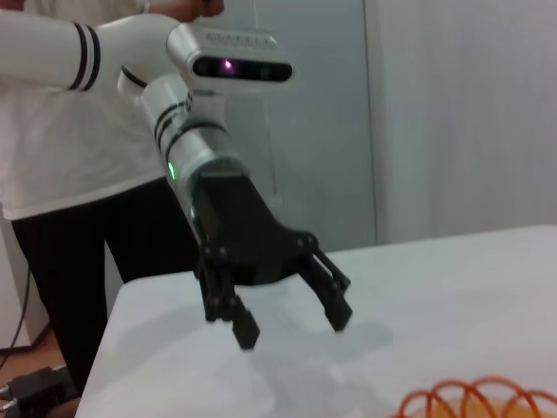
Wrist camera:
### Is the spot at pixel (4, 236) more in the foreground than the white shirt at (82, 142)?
no

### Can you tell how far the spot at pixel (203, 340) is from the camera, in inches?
I'd estimate 22.3 in.

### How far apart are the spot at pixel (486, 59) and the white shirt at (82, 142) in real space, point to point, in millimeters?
I get 865 mm.

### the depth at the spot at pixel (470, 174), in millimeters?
The camera is 1379 mm from the spot at pixel (470, 174).

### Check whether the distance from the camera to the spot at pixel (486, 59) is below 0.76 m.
no

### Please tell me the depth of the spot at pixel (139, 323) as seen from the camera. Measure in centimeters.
61.2 cm, roughly.

